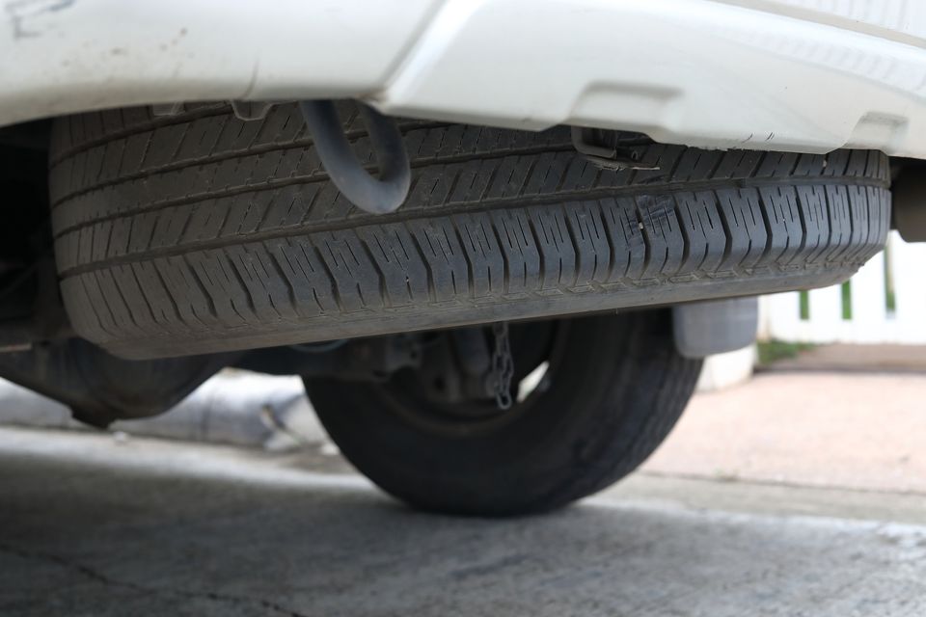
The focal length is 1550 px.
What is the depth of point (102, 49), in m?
1.19
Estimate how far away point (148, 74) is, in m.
1.20
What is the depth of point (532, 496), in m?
2.22
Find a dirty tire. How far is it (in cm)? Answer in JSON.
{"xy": [438, 254], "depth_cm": 142.5}
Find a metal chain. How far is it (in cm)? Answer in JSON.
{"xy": [502, 365], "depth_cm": 207.2}
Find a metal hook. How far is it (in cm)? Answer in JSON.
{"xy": [349, 165], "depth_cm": 128.3}
